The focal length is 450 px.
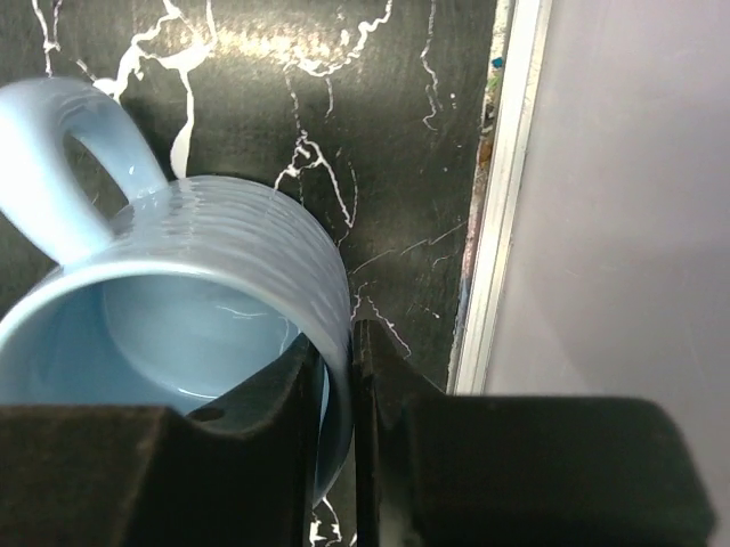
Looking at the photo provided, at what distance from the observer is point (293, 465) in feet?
0.226

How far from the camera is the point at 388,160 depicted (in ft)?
0.588

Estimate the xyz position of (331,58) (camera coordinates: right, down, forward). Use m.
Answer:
(-0.013, -0.080, 0.163)

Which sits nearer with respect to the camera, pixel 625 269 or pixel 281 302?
pixel 281 302

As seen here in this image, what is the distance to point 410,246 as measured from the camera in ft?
0.637

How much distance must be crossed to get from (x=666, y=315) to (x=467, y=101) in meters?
0.104

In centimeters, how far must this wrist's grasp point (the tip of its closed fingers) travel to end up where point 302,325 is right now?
4.4

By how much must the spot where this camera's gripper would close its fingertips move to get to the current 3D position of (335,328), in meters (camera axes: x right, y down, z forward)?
(0.000, -0.004, -0.033)

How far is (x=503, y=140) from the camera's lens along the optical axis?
18.4cm

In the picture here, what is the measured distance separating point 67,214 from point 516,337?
0.599 ft

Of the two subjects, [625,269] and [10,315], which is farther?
[625,269]

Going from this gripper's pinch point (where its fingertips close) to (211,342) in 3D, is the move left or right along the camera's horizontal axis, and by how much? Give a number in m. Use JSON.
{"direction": "left", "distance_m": 0.053}

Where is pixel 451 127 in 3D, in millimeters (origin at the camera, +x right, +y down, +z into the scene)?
(34, -60, 178)

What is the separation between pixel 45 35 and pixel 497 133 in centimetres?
16.6

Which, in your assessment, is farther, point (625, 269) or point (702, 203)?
point (625, 269)

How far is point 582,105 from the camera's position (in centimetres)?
17.0

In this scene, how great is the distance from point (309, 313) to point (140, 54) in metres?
0.117

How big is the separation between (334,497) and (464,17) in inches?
9.24

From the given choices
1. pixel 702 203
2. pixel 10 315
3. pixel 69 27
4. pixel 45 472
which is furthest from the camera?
pixel 69 27

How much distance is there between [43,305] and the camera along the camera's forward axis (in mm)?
100

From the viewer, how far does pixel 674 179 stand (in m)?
0.135

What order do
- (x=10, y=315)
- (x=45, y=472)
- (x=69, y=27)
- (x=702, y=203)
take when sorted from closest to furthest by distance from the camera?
(x=45, y=472) → (x=10, y=315) → (x=702, y=203) → (x=69, y=27)

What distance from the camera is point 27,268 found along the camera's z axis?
0.573 feet

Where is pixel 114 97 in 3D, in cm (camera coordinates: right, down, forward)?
(-8.9, -6.4, 15.8)

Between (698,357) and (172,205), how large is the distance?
0.157m

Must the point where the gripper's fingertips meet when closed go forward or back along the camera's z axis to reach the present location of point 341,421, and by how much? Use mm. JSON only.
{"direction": "back", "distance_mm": 31}

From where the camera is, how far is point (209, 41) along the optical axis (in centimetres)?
15.5
